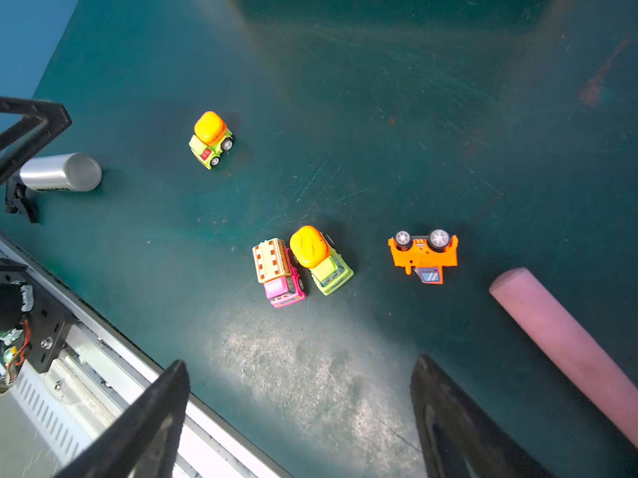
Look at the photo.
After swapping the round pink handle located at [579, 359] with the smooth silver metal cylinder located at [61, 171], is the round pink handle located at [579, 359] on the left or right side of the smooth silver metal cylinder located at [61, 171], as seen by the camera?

left

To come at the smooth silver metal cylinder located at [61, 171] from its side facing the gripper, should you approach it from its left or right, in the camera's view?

right

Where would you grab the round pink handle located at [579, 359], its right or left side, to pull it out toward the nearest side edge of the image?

right

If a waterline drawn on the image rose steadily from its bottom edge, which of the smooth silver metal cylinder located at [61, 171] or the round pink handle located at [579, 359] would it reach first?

the round pink handle

